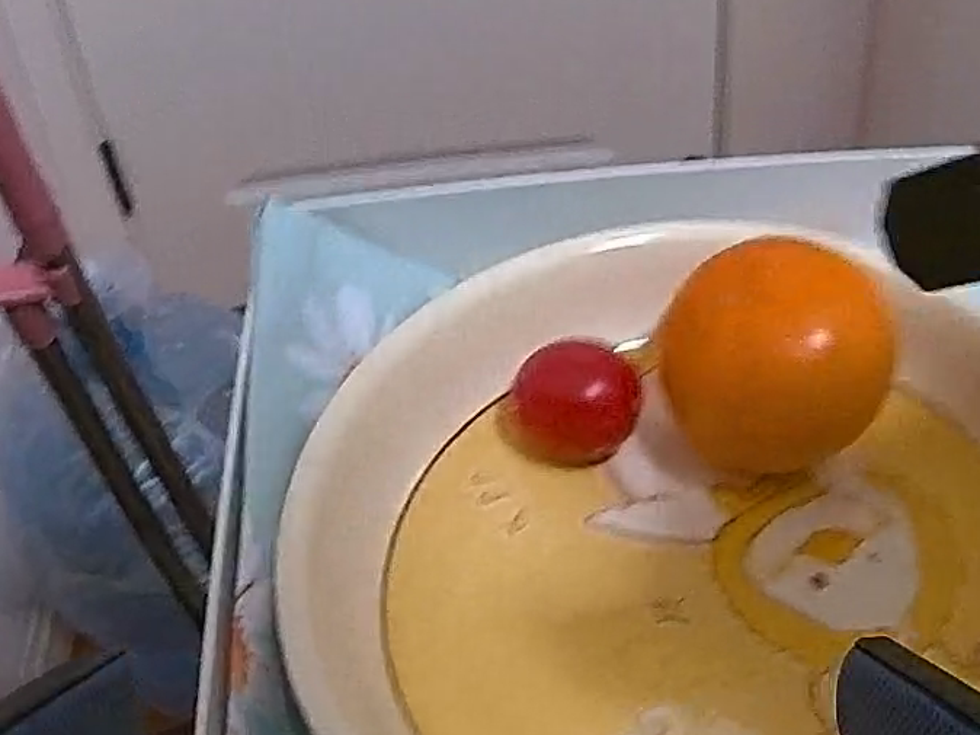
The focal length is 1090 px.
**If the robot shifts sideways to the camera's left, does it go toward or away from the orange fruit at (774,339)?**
Away from.

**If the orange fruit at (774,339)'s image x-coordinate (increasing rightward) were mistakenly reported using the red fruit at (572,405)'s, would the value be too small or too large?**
Too small.

